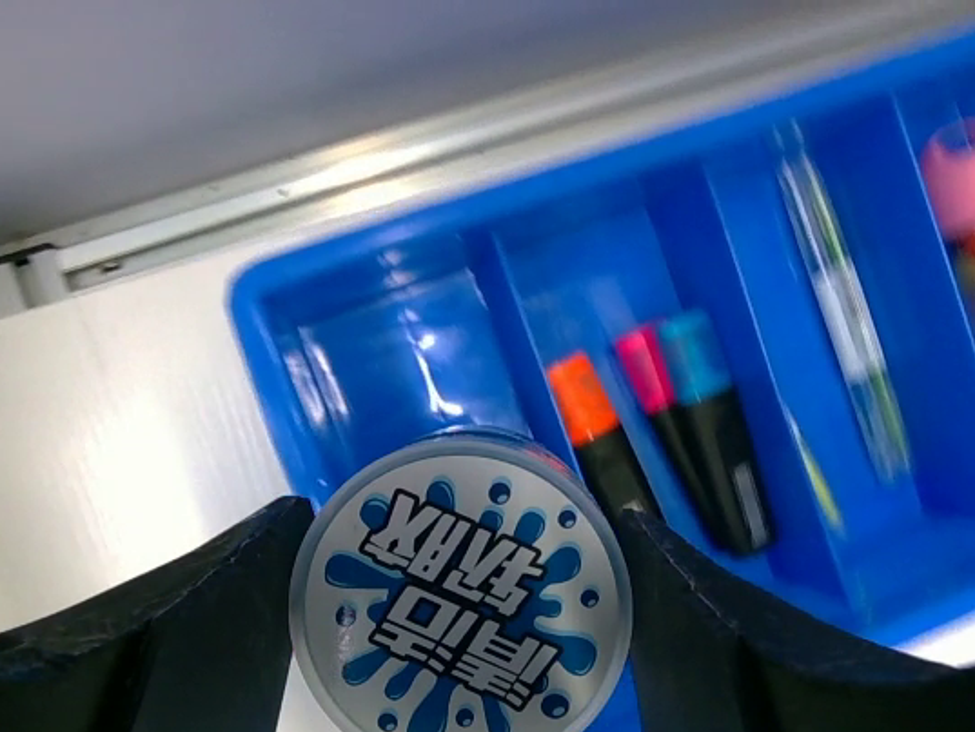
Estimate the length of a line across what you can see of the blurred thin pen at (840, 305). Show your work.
Actual size: about 2.0 cm
Edge pixels: (822, 312), (865, 298)
Size in pixels = sqrt((865 - 822)^2 + (312 - 298)^2) = 45 px
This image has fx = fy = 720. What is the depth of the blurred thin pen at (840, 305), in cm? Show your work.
Depth = focal length * actual size / size in pixels = 720 * 2.0 / 45 = 32.0 cm
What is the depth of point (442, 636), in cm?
12.8
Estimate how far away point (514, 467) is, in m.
0.13
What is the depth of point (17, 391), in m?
0.29
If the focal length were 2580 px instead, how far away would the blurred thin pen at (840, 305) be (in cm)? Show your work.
Depth = focal length * actual size / size in pixels = 2580 * 2.0 / 45 = 114.7 cm
